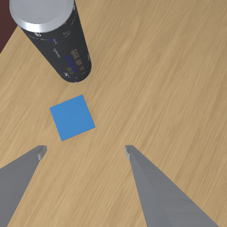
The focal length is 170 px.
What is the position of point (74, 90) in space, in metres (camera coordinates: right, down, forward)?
(-0.061, -0.036, 0.260)

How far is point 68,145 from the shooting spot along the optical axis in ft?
0.815

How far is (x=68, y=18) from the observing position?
13.6 centimetres

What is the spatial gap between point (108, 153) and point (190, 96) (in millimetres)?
149

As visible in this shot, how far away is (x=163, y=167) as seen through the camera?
246 millimetres

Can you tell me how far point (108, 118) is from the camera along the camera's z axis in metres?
0.255

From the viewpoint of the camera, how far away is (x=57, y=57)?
0.176m

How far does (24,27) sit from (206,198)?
0.294 meters

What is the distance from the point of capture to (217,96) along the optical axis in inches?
10.32

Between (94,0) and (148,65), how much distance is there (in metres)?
0.141

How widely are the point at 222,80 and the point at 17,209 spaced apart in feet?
1.162

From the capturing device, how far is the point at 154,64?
0.878 ft

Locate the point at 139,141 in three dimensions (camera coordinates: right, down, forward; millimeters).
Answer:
(37, 41, 251)

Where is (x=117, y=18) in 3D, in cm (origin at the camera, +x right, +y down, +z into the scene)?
(0.5, -15.3, 27.8)

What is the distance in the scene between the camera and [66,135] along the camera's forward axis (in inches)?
9.69

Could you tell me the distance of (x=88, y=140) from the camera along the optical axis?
0.820ft
